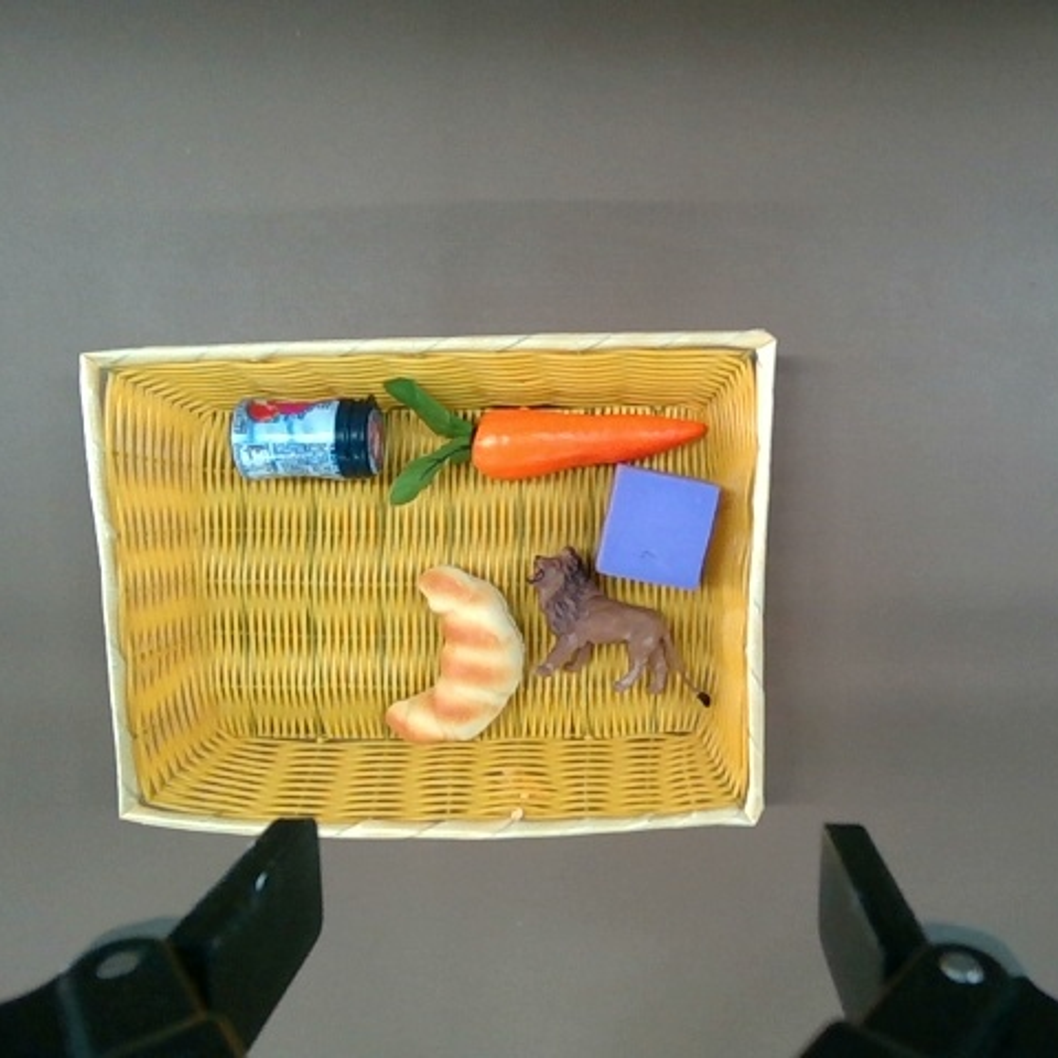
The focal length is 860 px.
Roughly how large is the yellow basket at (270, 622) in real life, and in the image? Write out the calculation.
True size ≈ 38.1 cm
Edge pixels: (103, 598), (762, 578)
Apparent size = sqrt((762 - 103)^2 + (598 - 578)^2) = 659 px
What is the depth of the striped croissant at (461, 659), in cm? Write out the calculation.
True size ≈ 10.3 cm
Edge pixels: (443, 739), (481, 580)
Apparent size = sqrt((481 - 443)^2 + (739 - 580)^2) = 163 px
Distance = focal length * true size / apparent size = 860 * 10.3 / 163 = 54.3 cm
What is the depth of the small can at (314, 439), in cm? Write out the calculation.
True size ≈ 8.4 cm
Edge pixels: (232, 439), (382, 439)
Apparent size = 382 - 232 = 150 px
Distance = focal length * true size / apparent size = 860 * 8.4 / 150 = 48.2 cm
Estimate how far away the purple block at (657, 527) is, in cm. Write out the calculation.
True size ≈ 6.2 cm
Edge pixels: (646, 580), (669, 475)
Apparent size = sqrt((669 - 646)^2 + (580 - 475)^2) = 107 px
Distance = focal length * true size / apparent size = 860 * 6.2 / 107 = 49.8 cm
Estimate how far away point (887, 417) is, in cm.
54.5
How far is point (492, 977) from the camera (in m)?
0.588
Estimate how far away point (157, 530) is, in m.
0.514
